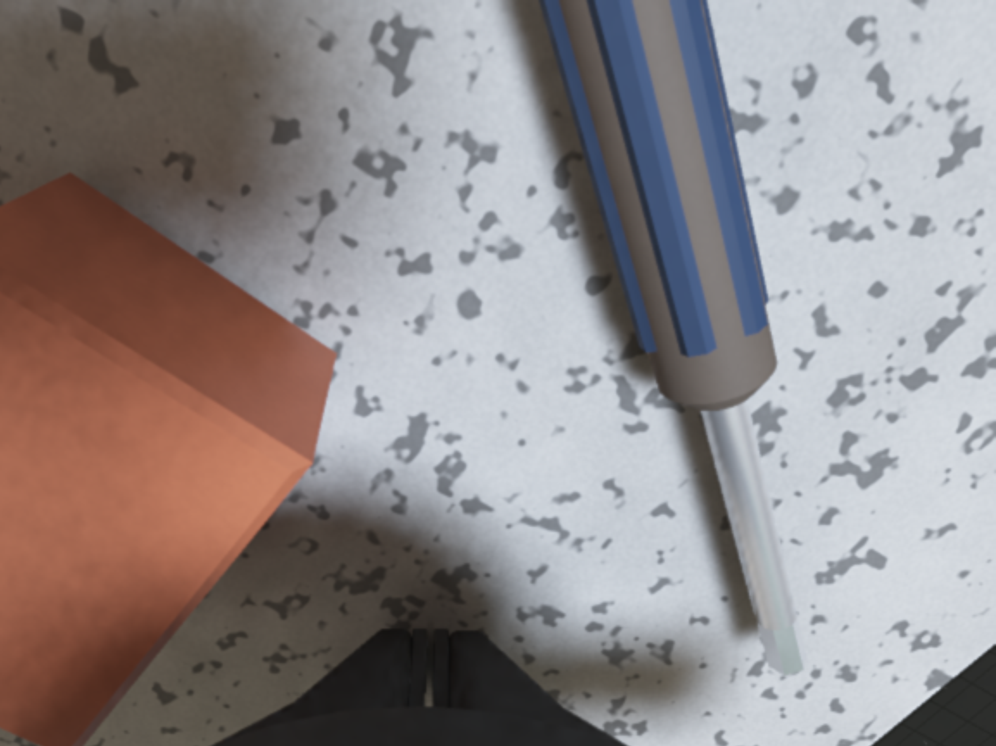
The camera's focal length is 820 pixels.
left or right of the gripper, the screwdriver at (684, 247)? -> From what I can see, right.
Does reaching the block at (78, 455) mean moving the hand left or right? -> Left.
